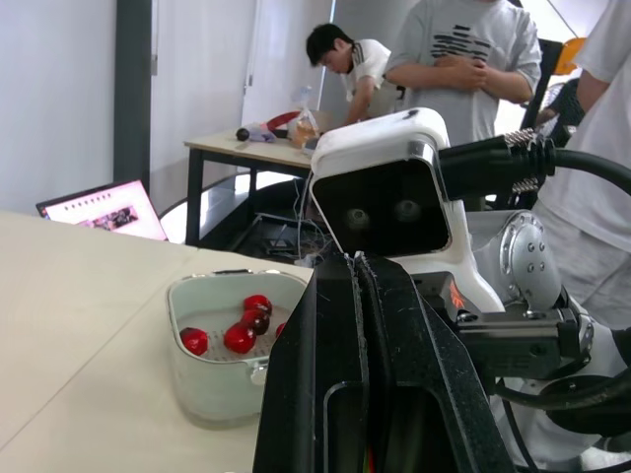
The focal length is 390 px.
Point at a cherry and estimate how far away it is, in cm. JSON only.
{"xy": [240, 337], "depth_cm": 37.0}
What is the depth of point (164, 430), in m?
0.317
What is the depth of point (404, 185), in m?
0.124
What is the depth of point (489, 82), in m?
1.120
